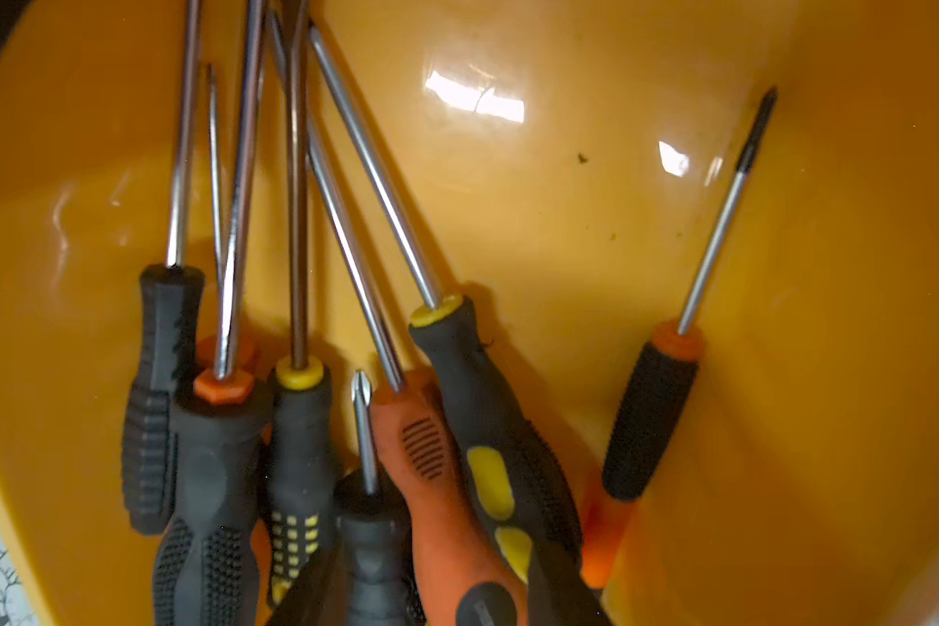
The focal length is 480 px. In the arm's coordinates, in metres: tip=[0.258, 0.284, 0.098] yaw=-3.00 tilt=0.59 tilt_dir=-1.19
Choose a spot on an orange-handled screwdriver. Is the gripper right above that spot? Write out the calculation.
Orange-handled screwdriver: at (447, 503)
Where the gripper would land: (459, 516)
Gap right in the picture ~ -0.003 m
Gap up in the picture ~ 0.003 m
Picture right, in the arm's axes = (cos(yaw), sin(yaw)) = (cos(-3.00), sin(-3.00)) = (-0.990, -0.141)
Picture up, in the arm's axes = (-sin(yaw), cos(yaw)) = (0.141, -0.990)
Move = gap right * picture right + gap up * picture up = -0.003 * (-0.990, -0.141) + 0.003 * (0.141, -0.990) = (0.003, -0.003) m
New position = tip + move = (0.258, 0.284) + (0.003, -0.003) = (0.261, 0.281) m
Distance to move = sqrt(0.003**2 + (-0.003)**2) = 0.004 m
Lined up (within 0.02 m)? 0.004 < 0.02, so yes
